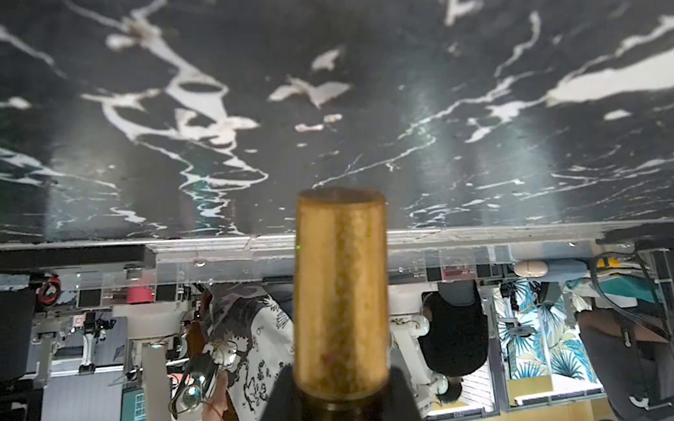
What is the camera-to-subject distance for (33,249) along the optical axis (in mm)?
261

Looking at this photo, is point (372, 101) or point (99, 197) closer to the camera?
point (372, 101)

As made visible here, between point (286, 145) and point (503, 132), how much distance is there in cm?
5.6

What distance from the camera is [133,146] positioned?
0.104 m

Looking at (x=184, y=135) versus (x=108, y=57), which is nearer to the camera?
(x=108, y=57)

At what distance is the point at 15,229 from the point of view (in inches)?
7.93

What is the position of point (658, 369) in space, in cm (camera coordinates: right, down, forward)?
(87.4, 39.4, 122.7)

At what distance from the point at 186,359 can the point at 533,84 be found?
1065 mm

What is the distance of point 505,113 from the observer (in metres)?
0.096

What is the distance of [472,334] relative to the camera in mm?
2442

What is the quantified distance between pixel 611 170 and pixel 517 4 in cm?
13.2

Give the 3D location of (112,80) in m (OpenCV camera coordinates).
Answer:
(-0.037, -0.021, 0.072)

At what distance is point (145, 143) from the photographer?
4.05 inches

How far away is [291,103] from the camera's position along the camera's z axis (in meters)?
0.085

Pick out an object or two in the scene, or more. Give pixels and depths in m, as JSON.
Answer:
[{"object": "lipstick", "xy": [341, 291], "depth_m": 0.078}]

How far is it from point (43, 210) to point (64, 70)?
0.123 metres

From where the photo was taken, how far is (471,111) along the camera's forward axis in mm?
95

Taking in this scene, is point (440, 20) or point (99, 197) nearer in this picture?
point (440, 20)
